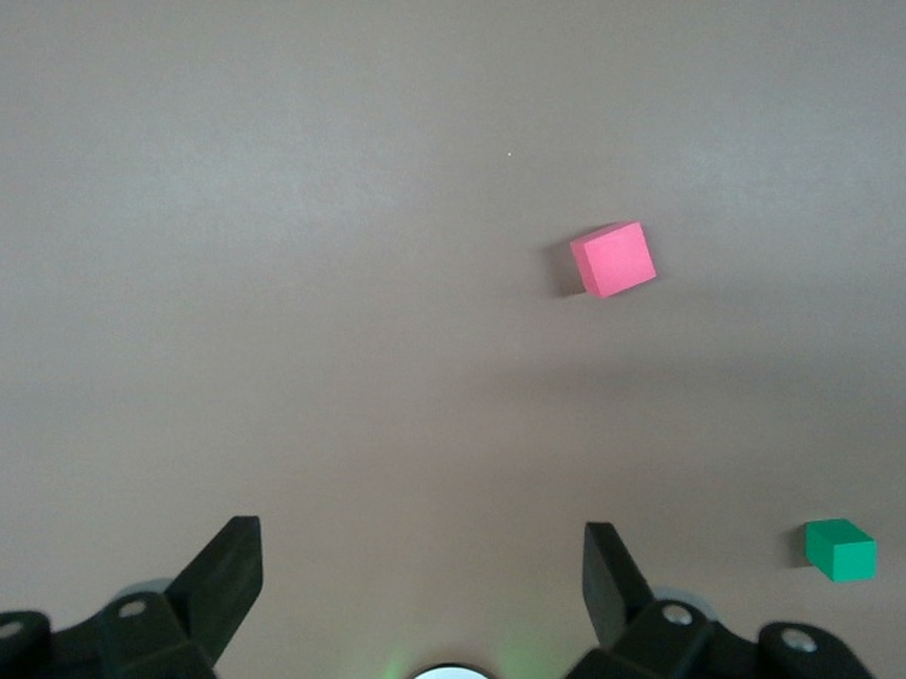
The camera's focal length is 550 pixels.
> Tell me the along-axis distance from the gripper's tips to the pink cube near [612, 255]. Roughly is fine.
Depth-wise, along the approach, the pink cube near [612, 255] lies in front of the fingers by 393mm.
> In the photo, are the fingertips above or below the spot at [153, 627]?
In the photo, the fingertips are above the spot at [153, 627].
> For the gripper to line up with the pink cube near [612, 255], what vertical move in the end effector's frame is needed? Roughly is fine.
In the wrist view, the vertical jog that puts the tool tip in line with the pink cube near [612, 255] is 118mm up.
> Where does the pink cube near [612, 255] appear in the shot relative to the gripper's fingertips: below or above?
The pink cube near [612, 255] appears above the gripper's fingertips in the shot.
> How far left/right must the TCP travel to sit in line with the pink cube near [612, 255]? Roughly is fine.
The lateral offset of the pink cube near [612, 255] from the gripper fingertips is 164mm to the right.
